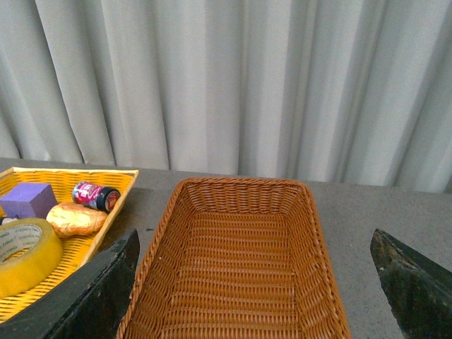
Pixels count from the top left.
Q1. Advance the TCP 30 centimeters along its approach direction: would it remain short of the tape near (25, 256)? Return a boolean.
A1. false

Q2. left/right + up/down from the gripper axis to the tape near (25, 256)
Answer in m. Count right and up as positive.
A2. -0.291, -0.227

